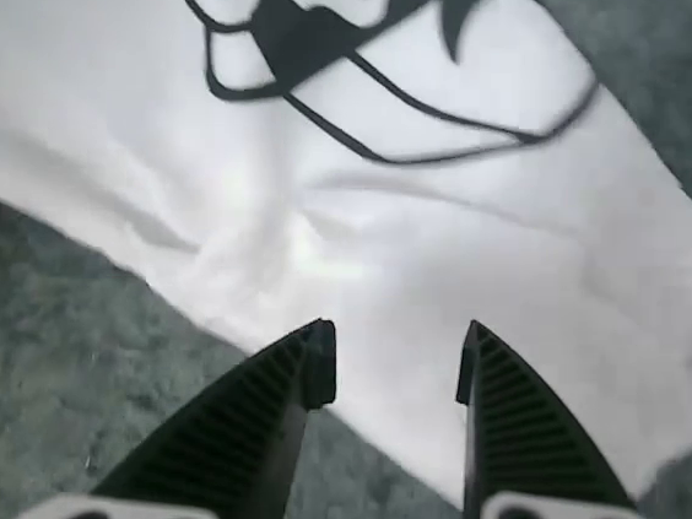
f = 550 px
Operator: Depth reading at the spot at (x=58, y=272) in inches? Round it. Just the number.
Robot: 7
Operator: If you measured from the camera, would the spot at (x=102, y=405) or the spot at (x=0, y=118) be closer?
Robot: spot at (x=0, y=118)
Operator: Is the white shirt at (x=460, y=234) less than 20 inches from the camera?
Robot: Yes
Operator: Estimate the distance that separates the white shirt at (x=460, y=234) and the spot at (x=555, y=65). (in inches) Round it. Just the number.
Robot: 2
Operator: Estimate how far from the lens the spot at (x=128, y=339) is. (in inches) Round it. Just the number.
Robot: 7
Operator: How far away does the spot at (x=75, y=398) sit from the point where this was shot in inches? Round it. Just the number.
Robot: 7
